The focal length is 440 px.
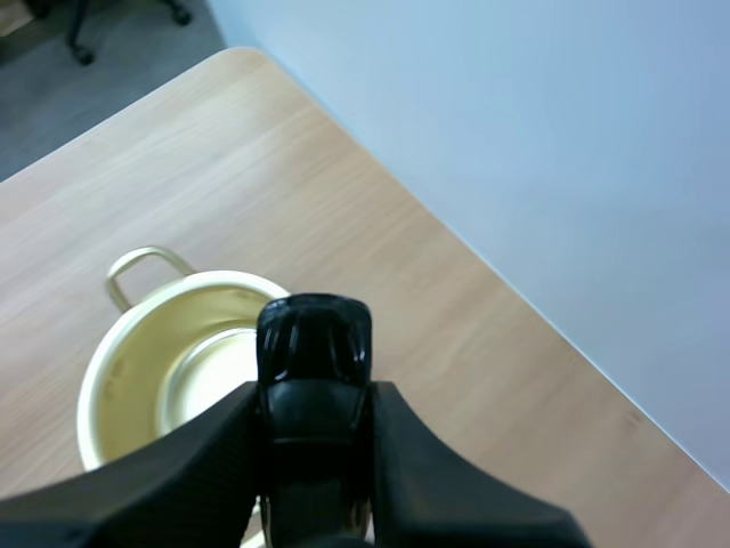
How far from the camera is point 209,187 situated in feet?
1.423

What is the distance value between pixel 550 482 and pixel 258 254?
293 millimetres

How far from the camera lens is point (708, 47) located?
0.133m

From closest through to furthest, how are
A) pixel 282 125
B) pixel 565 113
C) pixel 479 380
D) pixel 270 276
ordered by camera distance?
pixel 565 113 → pixel 479 380 → pixel 270 276 → pixel 282 125

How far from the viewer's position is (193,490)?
70mm

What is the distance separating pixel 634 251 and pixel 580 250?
39 millimetres

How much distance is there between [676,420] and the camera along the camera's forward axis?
28.7 cm

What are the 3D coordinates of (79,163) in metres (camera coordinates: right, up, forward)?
(-0.306, 0.122, 0.464)

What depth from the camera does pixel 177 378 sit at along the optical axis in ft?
1.150

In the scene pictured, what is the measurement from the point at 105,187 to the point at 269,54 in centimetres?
23.0

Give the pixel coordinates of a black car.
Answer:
(314, 343)

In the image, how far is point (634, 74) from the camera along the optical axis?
0.157 meters

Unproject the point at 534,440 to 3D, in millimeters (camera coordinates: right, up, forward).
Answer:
(119, -116, 315)

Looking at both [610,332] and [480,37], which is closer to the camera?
[480,37]

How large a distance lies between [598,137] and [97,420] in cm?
32.8

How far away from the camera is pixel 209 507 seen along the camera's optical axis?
7.6 centimetres

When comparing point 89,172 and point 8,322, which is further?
point 89,172

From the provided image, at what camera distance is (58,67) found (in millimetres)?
1572
